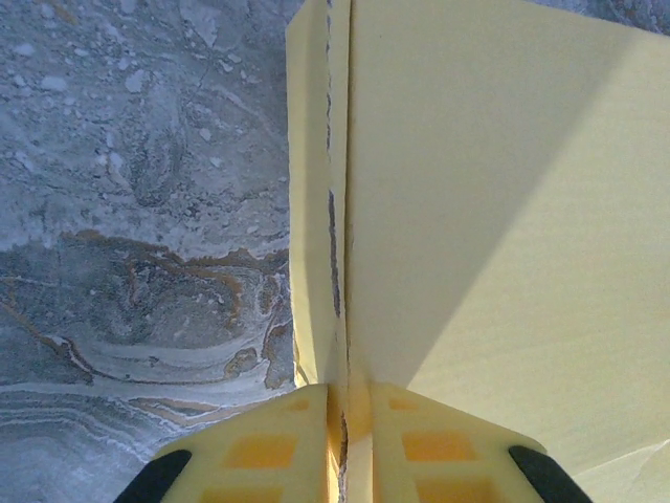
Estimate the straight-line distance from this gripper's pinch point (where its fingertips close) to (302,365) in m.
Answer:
0.028

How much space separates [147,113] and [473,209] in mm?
90

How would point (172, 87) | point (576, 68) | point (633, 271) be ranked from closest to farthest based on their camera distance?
point (172, 87) → point (576, 68) → point (633, 271)

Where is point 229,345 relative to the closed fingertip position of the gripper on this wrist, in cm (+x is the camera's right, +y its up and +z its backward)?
(-3.1, 1.0, -1.7)

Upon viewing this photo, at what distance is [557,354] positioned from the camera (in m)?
0.140

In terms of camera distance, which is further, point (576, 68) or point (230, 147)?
point (576, 68)

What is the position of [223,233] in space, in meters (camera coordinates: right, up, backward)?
(-0.030, 0.005, -0.105)

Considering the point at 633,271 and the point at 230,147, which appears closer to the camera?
the point at 230,147

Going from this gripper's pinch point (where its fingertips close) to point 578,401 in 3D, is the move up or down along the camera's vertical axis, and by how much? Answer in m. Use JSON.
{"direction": "down", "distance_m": 0.019}

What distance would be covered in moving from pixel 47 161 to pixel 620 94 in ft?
0.559

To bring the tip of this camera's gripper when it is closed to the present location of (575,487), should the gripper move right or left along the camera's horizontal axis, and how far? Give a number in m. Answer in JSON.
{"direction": "right", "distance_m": 0.029}

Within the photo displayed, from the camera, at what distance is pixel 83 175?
9.1cm

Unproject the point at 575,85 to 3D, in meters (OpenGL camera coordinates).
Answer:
(0.075, 0.053, -0.129)

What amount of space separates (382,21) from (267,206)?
0.178ft

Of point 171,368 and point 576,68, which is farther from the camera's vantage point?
point 576,68

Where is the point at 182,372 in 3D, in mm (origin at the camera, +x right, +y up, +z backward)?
(-41, -31, -106)

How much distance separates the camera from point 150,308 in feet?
0.330

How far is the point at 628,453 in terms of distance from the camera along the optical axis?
16.9 centimetres

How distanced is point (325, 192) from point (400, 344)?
47 mm

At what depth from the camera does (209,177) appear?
0.102m

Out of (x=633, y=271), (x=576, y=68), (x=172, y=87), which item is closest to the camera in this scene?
(x=172, y=87)

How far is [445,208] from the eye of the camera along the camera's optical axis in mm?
116

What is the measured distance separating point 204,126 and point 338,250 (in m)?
0.045

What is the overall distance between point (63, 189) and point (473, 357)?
0.117m

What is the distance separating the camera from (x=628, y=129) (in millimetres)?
142

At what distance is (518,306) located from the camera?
5.12 inches

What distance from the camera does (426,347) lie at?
11.8cm
